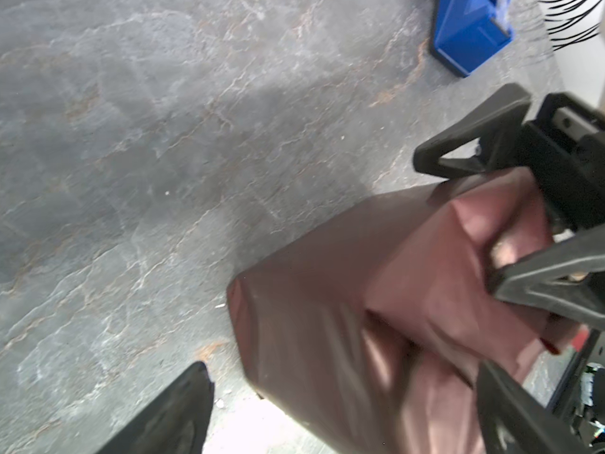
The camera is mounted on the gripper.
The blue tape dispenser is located thirty-five centimetres from the end effector's fingertips.
